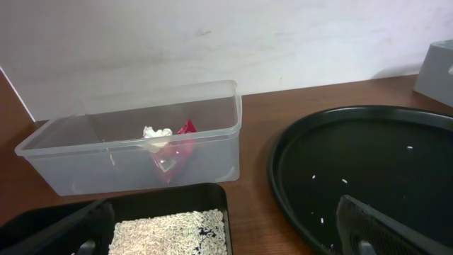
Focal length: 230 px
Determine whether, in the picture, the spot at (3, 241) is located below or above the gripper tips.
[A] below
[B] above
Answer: [A]
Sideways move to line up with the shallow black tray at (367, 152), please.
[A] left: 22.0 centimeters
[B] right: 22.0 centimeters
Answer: [B]
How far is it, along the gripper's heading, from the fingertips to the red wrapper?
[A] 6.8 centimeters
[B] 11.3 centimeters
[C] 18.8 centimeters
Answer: [C]
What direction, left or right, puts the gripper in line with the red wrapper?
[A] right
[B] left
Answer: [B]
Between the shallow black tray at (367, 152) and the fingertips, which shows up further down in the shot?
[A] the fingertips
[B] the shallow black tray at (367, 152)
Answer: [A]
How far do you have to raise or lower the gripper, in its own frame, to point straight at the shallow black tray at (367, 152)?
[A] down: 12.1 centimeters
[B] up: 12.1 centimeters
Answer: [A]
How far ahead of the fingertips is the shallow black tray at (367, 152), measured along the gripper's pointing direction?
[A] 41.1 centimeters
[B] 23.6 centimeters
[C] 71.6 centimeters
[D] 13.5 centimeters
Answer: [B]
